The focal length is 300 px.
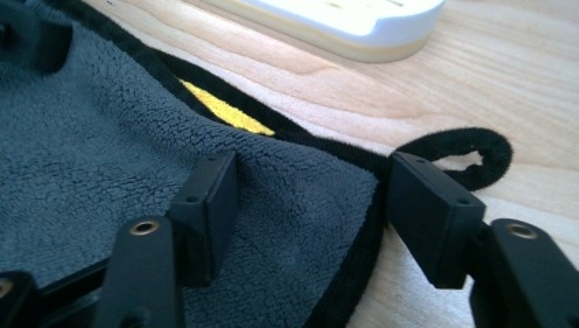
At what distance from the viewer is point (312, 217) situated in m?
0.091

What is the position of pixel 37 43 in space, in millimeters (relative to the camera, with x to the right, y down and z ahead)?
(-93, -45, 110)

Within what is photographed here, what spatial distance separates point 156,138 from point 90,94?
0.041m

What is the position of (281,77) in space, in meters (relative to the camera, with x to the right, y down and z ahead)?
(-0.003, -0.042, 0.143)

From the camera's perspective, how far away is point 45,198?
98 millimetres

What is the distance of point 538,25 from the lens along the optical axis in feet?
0.523

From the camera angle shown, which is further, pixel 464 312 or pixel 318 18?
pixel 318 18

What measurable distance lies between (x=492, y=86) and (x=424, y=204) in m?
0.100

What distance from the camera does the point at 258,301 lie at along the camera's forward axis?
0.081 metres

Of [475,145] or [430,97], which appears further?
[430,97]

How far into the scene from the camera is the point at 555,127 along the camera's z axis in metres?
0.126

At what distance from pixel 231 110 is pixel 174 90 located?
25 millimetres

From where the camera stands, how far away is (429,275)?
0.072 metres

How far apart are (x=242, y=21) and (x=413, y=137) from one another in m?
0.111

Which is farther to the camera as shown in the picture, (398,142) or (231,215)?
(398,142)

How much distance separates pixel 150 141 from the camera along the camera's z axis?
10.5cm

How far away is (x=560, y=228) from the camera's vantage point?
104 mm

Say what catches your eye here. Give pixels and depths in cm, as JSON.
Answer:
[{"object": "yellow tag", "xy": [224, 112], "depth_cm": 13.1}]
